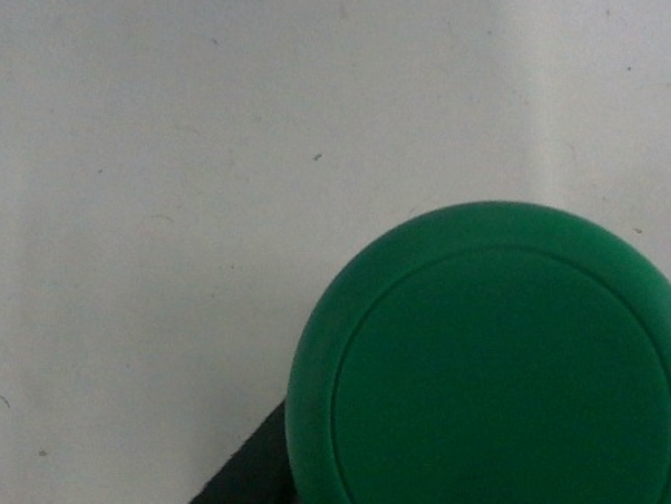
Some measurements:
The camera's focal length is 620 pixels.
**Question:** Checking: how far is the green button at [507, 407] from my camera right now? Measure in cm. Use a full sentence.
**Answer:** Relative to the camera, the green button at [507, 407] sits at a depth of 6.4 cm.

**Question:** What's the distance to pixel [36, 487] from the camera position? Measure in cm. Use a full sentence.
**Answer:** The distance between the lens and pixel [36, 487] is 13.8 cm.

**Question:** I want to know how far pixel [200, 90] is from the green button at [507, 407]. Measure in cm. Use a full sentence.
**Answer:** The straight-line distance between pixel [200, 90] and the green button at [507, 407] is 11.0 cm.

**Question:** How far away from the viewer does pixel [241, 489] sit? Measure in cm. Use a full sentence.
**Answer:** The camera depth at pixel [241, 489] is 7.3 cm.

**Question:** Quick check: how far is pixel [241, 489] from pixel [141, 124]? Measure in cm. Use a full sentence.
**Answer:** Measured point to point, pixel [241, 489] and pixel [141, 124] are 9.9 cm apart.

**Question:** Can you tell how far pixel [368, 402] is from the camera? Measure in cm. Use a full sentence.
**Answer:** Pixel [368, 402] sits 6.6 cm from the camera.

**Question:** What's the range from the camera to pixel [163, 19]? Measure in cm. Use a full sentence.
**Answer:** Pixel [163, 19] appears at a camera distance of 15.1 cm.

